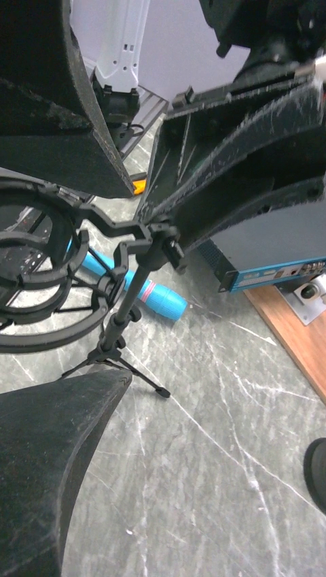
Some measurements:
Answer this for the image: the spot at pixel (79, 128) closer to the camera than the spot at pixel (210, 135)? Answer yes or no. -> Yes.
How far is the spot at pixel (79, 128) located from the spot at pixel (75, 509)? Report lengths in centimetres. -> The distance is about 40.8 centimeters.
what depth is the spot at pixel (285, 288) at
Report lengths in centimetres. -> Approximately 59.8 centimeters.
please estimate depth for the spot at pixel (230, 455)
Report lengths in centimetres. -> 43.0 centimeters or so.
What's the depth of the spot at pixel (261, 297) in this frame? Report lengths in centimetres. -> I'd say 57.1 centimeters.
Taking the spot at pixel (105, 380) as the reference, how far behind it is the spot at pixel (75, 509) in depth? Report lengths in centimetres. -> I'd say 21.9 centimeters.
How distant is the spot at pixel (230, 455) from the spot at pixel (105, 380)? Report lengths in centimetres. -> That's roughly 38.4 centimeters.
